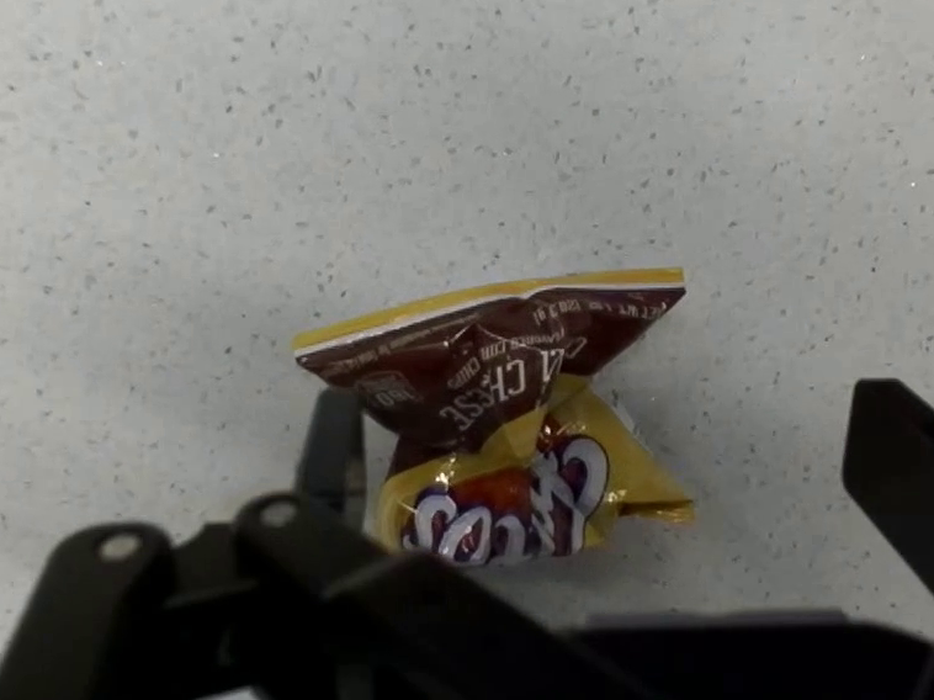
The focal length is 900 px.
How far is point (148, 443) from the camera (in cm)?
33.0
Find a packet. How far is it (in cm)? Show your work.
Pixel: (491, 378)
Edge pixels: (485, 285), (517, 558)
Size in pixels = √((517 - 485)² + (558 - 285)²) = 275 px
True size ≈ 8.6 cm
Depth = focal length · true size / size in pixels = 900 · 8.6 / 275 = 28.1 cm
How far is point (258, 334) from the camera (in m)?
0.322
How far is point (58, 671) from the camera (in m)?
0.086
